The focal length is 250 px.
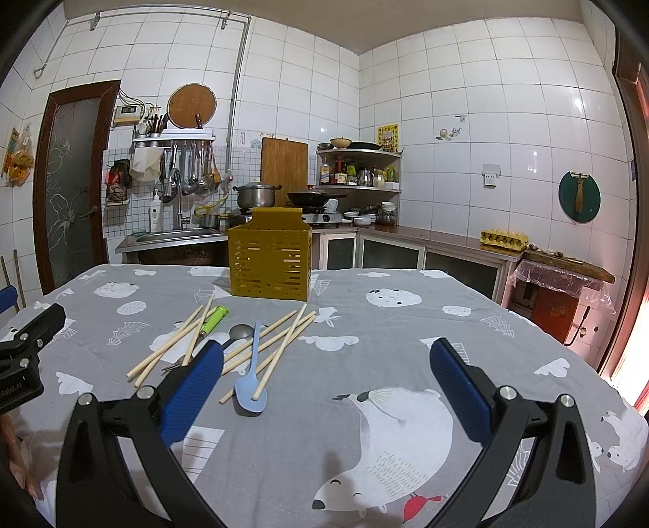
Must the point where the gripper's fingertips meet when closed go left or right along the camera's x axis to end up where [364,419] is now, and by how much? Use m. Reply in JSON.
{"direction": "right", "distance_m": 0.034}

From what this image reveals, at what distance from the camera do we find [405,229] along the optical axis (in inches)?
72.56

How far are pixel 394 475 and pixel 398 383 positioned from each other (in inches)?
4.64

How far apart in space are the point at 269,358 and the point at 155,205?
156.6cm

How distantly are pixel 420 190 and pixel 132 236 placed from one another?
217.5cm

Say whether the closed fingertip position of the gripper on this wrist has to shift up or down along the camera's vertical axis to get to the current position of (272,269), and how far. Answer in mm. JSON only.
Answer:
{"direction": "up", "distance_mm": 33}

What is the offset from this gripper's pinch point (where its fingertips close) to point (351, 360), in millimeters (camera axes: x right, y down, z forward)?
(30, 76, 158)

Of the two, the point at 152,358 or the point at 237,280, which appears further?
the point at 237,280

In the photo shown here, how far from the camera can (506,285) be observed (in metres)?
1.011

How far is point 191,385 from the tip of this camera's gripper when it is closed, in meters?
0.074

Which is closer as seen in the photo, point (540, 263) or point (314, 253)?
point (540, 263)

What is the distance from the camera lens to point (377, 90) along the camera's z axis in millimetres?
2051

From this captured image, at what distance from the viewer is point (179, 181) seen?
1330 mm

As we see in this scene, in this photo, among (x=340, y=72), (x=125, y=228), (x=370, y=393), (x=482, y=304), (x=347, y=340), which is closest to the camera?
(x=370, y=393)

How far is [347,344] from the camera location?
1.059 ft

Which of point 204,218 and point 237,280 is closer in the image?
point 237,280

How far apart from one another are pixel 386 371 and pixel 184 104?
1933 millimetres

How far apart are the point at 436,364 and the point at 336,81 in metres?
2.711

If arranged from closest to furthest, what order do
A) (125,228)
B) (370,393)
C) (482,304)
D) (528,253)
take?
(370,393)
(482,304)
(528,253)
(125,228)

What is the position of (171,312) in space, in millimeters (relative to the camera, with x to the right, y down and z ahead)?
(-264, 79, 365)

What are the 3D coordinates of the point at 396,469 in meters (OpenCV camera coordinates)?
(0.053, 0.153, 0.138)

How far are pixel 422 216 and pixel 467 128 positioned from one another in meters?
0.857

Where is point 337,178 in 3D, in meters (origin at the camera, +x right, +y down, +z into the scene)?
(0.104, -0.759, 2.072)

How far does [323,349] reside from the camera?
308 mm

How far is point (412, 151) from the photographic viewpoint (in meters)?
1.921

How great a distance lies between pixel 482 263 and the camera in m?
1.107

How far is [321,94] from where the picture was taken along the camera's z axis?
1964mm
